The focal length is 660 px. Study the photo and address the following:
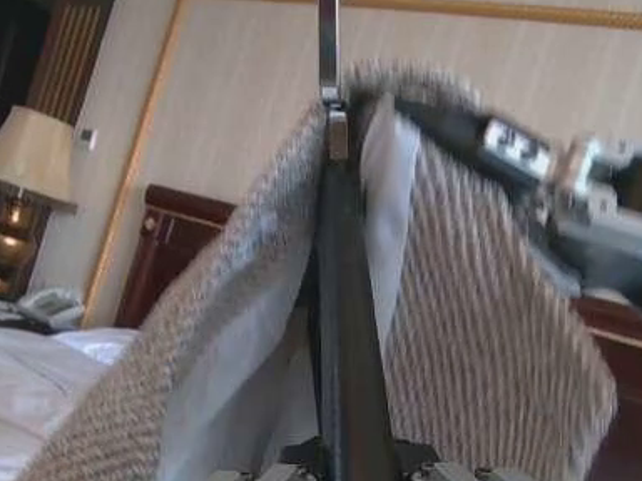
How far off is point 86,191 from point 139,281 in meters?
0.547

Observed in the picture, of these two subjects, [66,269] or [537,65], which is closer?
[537,65]

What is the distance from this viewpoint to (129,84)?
8.944ft

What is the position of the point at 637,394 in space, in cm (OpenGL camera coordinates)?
(80.9, -39.5, -164.8)

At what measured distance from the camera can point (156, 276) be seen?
2392 mm

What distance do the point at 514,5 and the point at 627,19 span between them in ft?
1.084

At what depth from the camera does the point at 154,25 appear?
272.8cm

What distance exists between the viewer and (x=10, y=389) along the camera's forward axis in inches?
48.23

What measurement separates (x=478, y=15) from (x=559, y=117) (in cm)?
43.2

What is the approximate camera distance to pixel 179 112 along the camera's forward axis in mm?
2574

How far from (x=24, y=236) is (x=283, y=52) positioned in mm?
1206

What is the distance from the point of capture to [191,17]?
264.8 cm

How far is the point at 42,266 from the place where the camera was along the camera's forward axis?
8.997ft

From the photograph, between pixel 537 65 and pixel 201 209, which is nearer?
pixel 537 65

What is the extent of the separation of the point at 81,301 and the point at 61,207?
0.391 meters

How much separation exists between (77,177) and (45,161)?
26.9cm

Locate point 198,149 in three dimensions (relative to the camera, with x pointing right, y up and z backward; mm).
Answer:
(-457, 334, -2494)

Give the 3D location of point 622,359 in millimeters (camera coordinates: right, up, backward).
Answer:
(779, -309, -1676)

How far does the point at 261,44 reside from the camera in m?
2.467

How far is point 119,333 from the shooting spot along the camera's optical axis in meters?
2.065
